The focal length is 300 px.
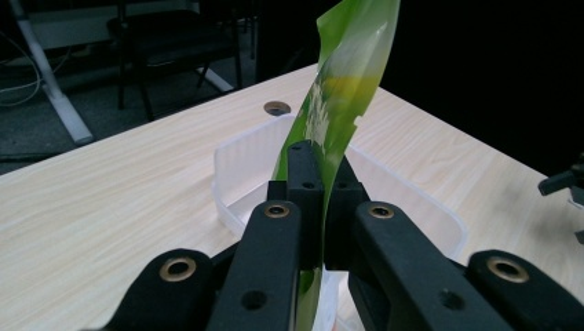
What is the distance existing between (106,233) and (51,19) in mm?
1405

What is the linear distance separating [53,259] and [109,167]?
13.1 centimetres

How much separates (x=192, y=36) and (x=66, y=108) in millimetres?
718

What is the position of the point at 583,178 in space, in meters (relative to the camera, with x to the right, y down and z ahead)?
(0.371, 0.016, 0.379)

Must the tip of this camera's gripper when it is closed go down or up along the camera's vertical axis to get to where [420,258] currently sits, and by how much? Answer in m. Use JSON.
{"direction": "down", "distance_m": 0.017}

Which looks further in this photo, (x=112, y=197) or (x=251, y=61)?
(x=251, y=61)

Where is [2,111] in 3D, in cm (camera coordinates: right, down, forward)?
(-132.0, -24.9, 135.3)

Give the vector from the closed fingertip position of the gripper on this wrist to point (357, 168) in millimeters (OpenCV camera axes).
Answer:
(66, 2, 238)

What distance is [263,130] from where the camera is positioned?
1.155ft

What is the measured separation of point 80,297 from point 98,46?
203.7cm

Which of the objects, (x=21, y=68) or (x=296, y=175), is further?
(x=21, y=68)

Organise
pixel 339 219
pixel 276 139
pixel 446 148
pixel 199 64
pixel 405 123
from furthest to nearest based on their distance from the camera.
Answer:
pixel 199 64
pixel 405 123
pixel 446 148
pixel 276 139
pixel 339 219

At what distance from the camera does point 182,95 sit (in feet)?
5.337

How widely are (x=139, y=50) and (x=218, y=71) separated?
0.832 m

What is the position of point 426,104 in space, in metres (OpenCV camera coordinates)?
(0.380, -0.175, 0.845)

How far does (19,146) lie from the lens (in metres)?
1.221

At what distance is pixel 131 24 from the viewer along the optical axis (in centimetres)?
116.9

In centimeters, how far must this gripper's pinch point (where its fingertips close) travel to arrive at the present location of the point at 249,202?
27.6

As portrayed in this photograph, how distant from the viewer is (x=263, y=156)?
38.1 cm

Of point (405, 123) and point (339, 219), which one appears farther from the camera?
point (405, 123)

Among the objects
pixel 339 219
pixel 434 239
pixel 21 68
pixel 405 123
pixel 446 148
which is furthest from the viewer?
pixel 21 68

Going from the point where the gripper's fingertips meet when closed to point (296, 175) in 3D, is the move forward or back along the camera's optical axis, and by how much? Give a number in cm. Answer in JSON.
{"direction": "back", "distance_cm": 2.0}

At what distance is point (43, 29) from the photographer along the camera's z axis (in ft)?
4.108

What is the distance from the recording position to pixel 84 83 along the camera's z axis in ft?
5.213

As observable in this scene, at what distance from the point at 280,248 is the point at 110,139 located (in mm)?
446

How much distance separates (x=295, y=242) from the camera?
2.56 inches

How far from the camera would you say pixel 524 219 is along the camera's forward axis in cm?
42.7
